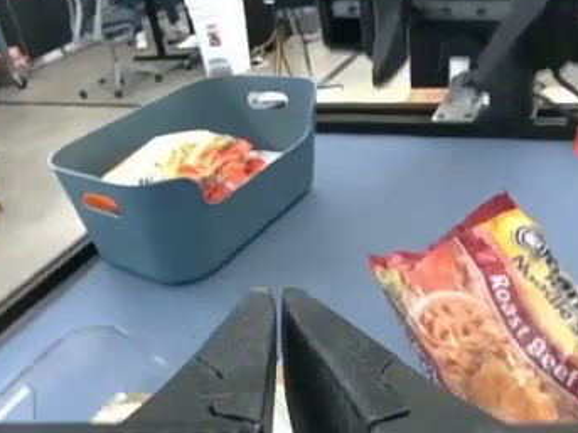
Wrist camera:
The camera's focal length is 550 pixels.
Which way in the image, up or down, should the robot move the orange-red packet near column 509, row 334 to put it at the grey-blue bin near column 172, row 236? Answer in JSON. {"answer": "up"}
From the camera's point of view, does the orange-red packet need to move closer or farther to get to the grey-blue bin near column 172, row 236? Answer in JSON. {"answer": "farther"}
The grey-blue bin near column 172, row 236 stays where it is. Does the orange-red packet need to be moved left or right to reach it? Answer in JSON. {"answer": "left"}
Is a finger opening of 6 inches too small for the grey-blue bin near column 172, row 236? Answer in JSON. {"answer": true}
